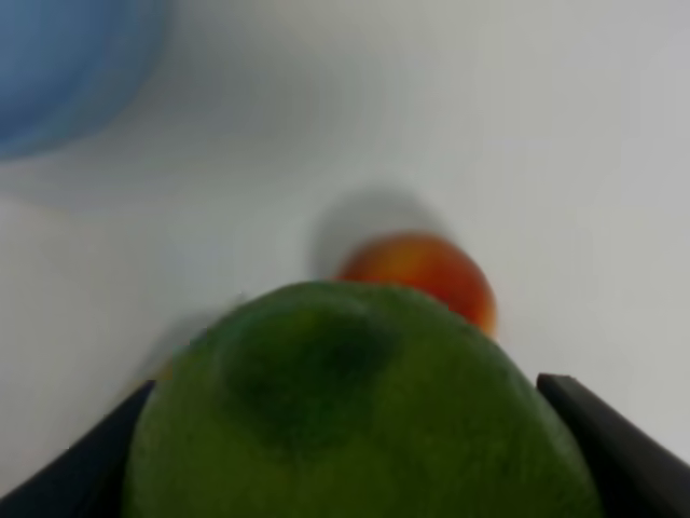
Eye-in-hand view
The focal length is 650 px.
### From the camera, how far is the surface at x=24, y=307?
37.5 cm.

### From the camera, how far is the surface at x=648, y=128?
33.0 cm.

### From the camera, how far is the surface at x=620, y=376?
33.2 cm.

